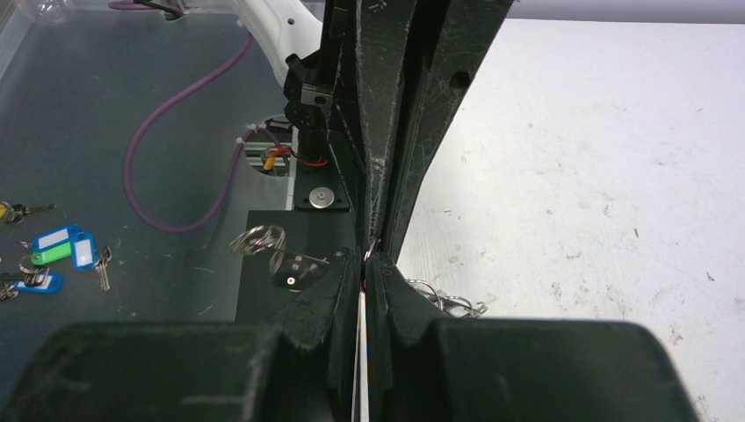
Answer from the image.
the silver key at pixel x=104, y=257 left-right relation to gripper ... left
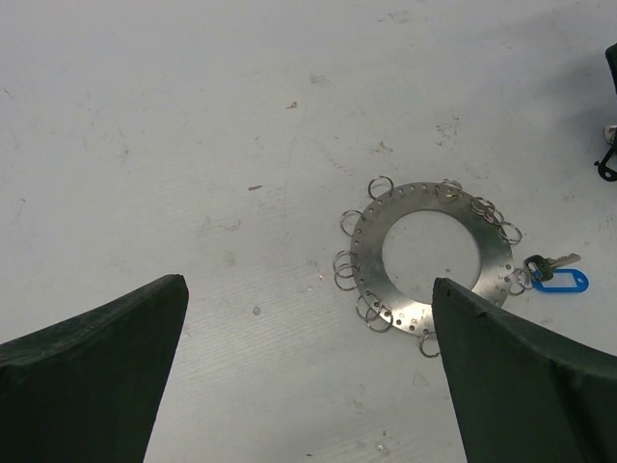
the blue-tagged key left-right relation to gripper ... right
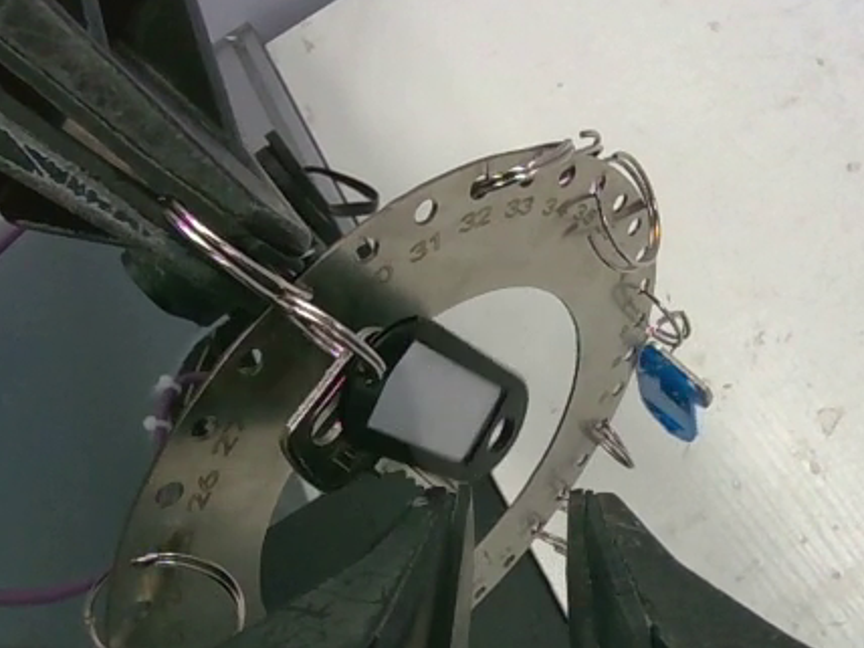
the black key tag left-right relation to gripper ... left
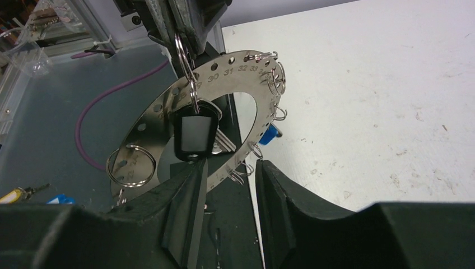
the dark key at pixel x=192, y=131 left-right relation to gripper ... left
